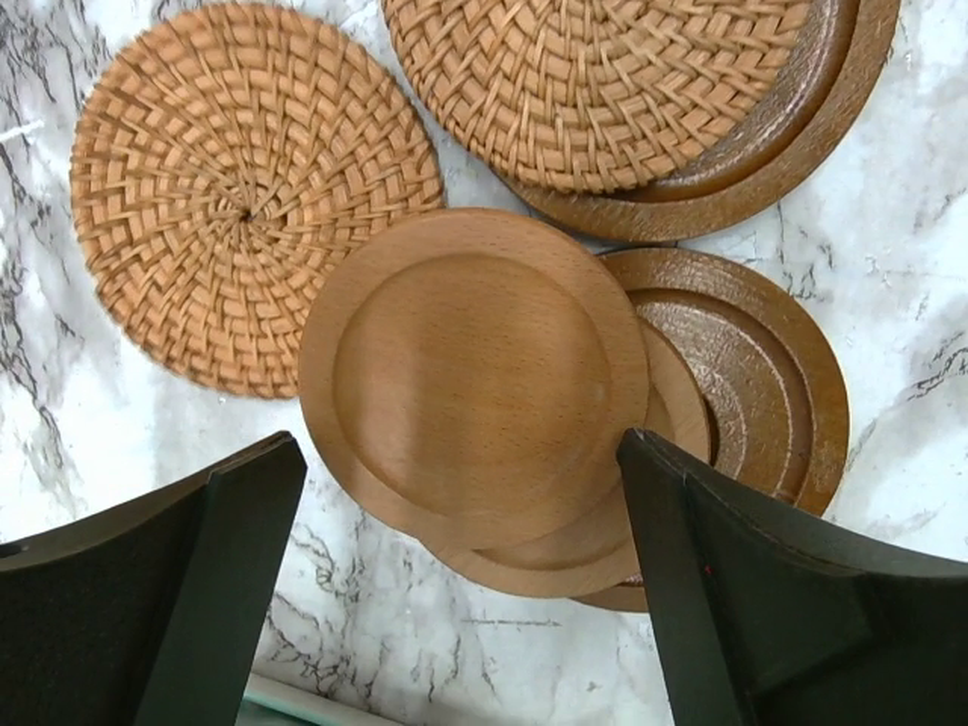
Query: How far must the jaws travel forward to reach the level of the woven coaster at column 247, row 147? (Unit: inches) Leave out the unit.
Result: 2.7
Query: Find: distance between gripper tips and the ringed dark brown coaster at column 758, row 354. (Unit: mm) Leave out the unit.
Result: 84
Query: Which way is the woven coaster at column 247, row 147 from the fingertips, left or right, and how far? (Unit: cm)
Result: left: 5.8
